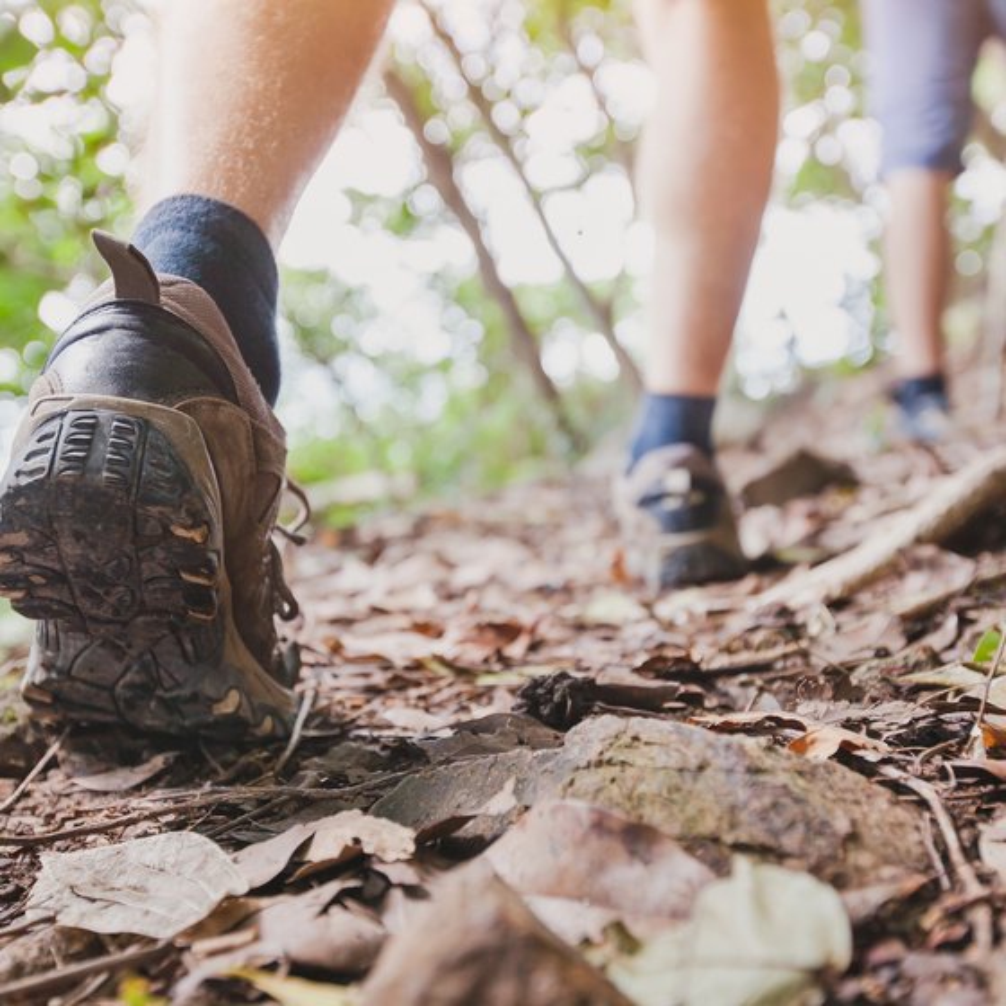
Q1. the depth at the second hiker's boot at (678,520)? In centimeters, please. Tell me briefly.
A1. Approximately 119.2cm.

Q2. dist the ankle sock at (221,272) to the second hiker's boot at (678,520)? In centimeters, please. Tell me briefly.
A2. Somewhere around 45.8cm.

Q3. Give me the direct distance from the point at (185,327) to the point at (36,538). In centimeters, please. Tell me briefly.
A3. approx 14.2cm

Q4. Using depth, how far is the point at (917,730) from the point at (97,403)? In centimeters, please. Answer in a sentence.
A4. That's roughly 47.3cm.

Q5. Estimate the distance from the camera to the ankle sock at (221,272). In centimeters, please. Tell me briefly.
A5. Somewhere near 88.2cm.

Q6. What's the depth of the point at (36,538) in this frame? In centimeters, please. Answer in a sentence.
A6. I'd estimate 80.3cm.

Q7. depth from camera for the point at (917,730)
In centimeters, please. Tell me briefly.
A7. 80.8cm or so.

